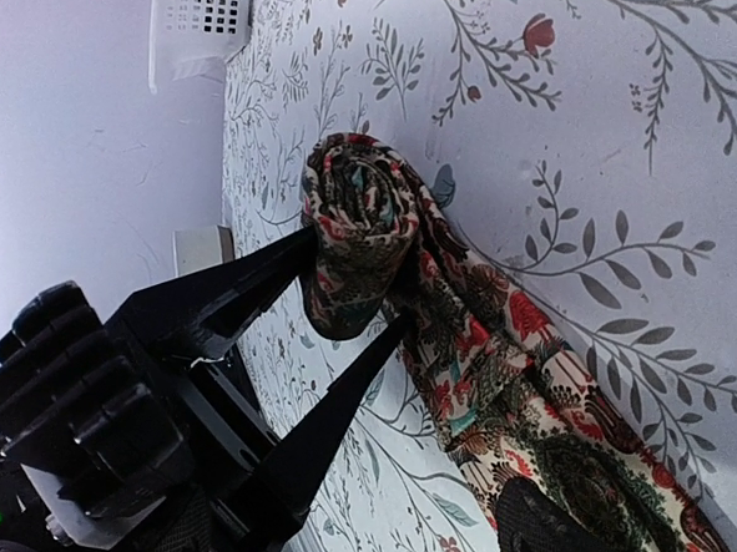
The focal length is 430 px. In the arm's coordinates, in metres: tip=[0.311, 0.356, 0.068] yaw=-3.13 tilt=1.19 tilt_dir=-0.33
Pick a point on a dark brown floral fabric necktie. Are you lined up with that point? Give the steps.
Dark brown floral fabric necktie: pixel (518, 409)
Going straight down, the gripper lands at: (495, 456)
Error right in the picture ~ 0.008 m
Error up in the picture ~ 0.018 m
Picture right, in the arm's axes = (cos(yaw), sin(yaw)) = (cos(-3.13), sin(-3.13)) = (-1.000, -0.012)
Picture up, in the arm's axes = (-sin(yaw), cos(yaw)) = (0.012, -1.000)
Move = error right * picture right + error up * picture up = 0.008 * (-1.000, -0.012) + 0.018 * (0.012, -1.000) = (-0.008, -0.018) m
Target = tip + move = (0.311, 0.356) + (-0.008, -0.018) = (0.303, 0.338) m
Distance to move = sqrt((-0.008)**2 + (-0.018)**2) = 0.01970 m
Lined up (within 0.02 m)? 0.01970 < 0.02, so yes
